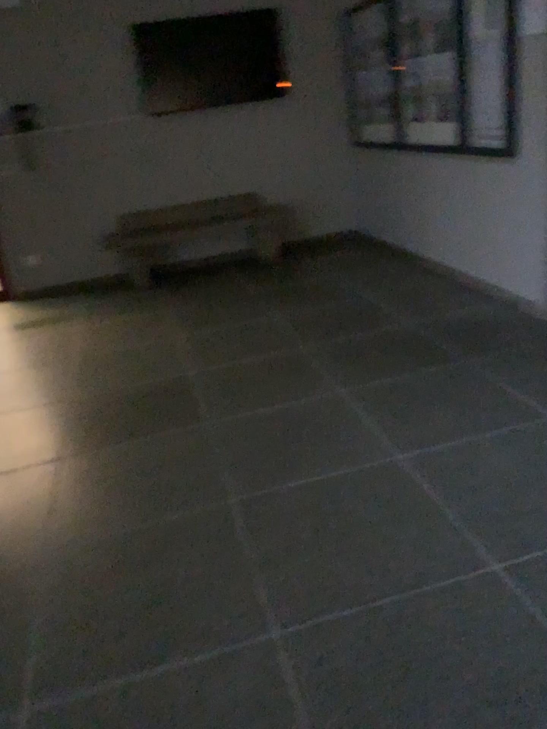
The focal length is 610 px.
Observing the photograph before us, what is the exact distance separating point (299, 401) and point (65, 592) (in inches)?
55.3

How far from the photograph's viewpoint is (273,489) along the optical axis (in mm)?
2361

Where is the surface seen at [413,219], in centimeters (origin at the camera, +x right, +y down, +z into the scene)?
(112, -109, 484)

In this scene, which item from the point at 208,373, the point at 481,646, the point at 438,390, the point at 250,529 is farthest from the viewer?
the point at 208,373

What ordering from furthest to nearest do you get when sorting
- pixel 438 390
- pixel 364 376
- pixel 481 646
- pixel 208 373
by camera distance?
pixel 208 373 > pixel 364 376 > pixel 438 390 > pixel 481 646

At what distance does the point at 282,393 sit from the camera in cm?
312

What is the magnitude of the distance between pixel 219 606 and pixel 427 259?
11.8 ft

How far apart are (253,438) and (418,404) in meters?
0.78

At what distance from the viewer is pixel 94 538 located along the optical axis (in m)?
2.25

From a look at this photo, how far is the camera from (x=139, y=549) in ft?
7.05

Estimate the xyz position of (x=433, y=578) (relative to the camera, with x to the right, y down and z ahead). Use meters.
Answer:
(0.48, 0.66, 1.83)

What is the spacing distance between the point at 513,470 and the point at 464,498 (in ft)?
0.83

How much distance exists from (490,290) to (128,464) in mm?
2594

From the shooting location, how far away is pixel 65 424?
315 centimetres

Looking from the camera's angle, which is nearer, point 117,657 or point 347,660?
point 347,660

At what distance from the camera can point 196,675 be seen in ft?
5.33

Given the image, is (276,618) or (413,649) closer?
(413,649)

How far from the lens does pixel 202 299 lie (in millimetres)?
4926

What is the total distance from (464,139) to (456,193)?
0.38 meters

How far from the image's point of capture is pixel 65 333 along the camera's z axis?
4.57 meters

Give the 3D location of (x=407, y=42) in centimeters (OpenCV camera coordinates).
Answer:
(96, -224, 436)

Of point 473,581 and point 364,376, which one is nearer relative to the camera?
point 473,581

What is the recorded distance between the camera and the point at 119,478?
102 inches
